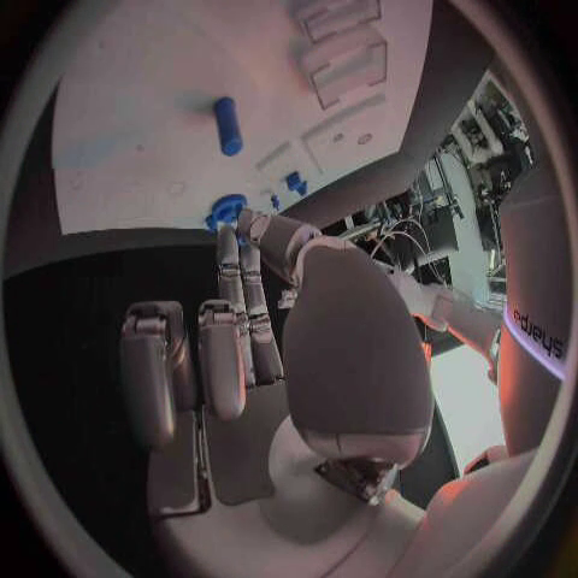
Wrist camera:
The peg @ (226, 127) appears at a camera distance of 0.085 m.
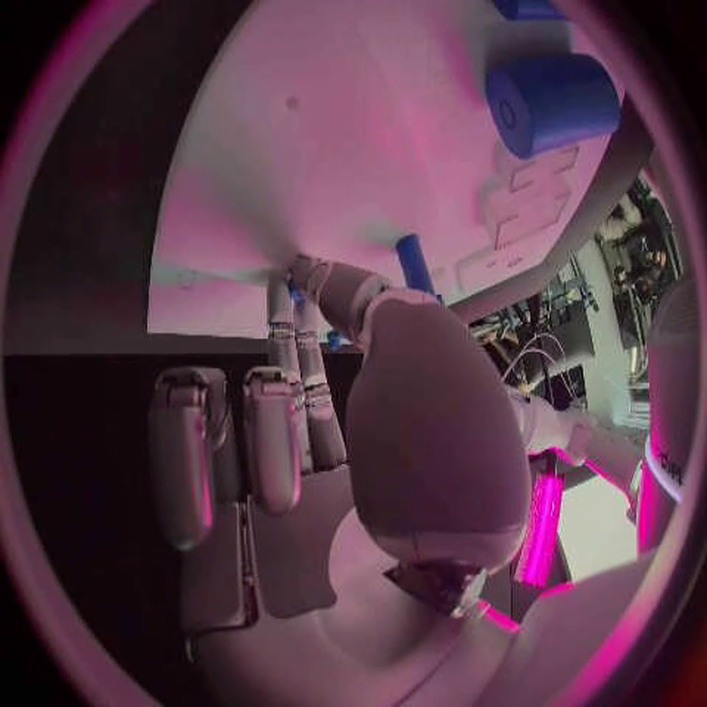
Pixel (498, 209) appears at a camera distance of 0.101 m.
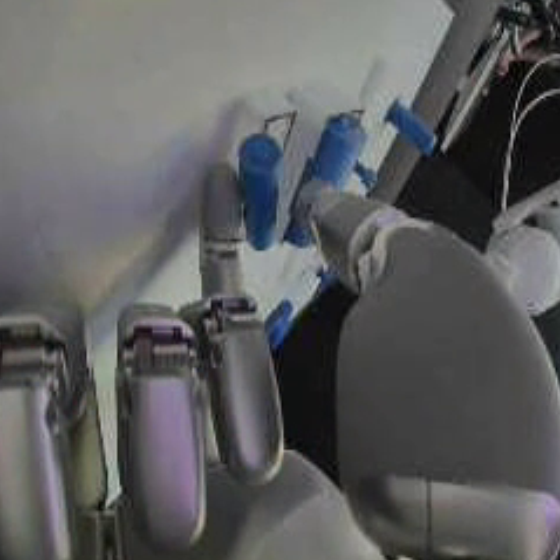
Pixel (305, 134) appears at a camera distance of 0.131 m.
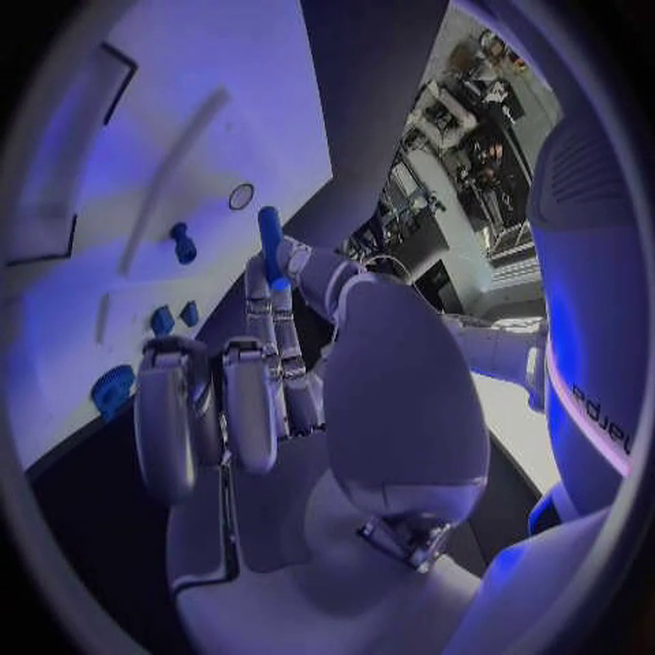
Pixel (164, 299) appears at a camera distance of 0.130 m.
